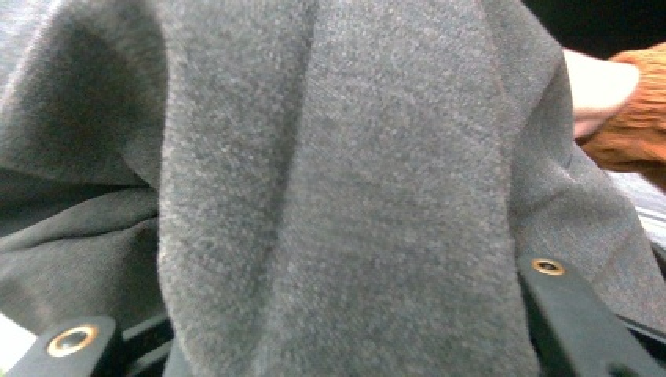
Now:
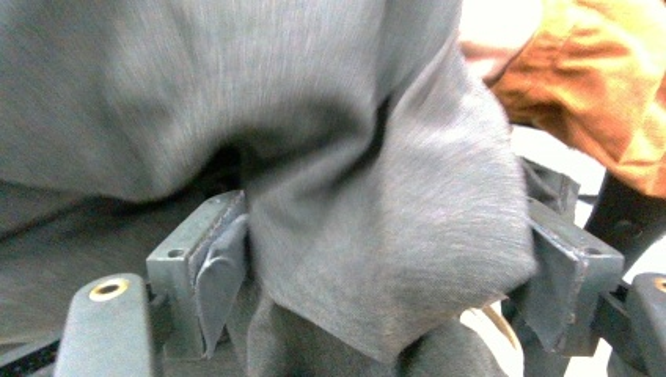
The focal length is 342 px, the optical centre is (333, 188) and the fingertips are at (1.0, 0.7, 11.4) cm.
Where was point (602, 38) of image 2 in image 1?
out of view
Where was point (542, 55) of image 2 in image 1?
[640, 118]
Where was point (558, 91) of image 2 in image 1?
[660, 150]
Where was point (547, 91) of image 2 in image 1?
[648, 149]
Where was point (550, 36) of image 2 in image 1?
[648, 102]
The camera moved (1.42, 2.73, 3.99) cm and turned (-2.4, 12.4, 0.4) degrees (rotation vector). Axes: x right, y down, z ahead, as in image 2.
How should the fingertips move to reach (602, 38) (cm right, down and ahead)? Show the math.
In image 1: out of view, so can't triangulate
Estimated depth: about 19.0 cm
Right of the camera: about 15.1 cm
Down from the camera: about -8.5 cm
From the fingertips = (right, down, depth) - fingertips = (15.1, -8.5, 19.0) - (1.0, 0.7, 11.4) = (14.1, -9.2, 7.6) cm
Is that point where the fingertips would close? no
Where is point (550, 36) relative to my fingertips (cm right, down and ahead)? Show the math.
In image 1: (648, 102)
Lens distortion: small
With the camera's turn undone = (648, 102) rotated by (2.4, -12.4, -0.4) degrees = (534, 99)
Disparity in y = 99 - 36 = 63 px
Pixels from centre = 99 - 188 = -89 px
Depth = (focal length * move down - pixels from centre * move ahead) / disparity = (342 * 2.73 - (-89) * 3.99) / 63 = (933.66 - (-355.11)) / 63 = 1288.77 / 63 = 20.5 cm
Right of the camera: about 13.2 cm
Down from the camera: about -9.2 cm
From the fingertips = (right, down, depth) - fingertips = (13.2, -9.2, 20.5) - (1.0, 0.7, 11.4) = (12.2, -9.9, 9.1) cm
Is that point where the fingertips would close? no
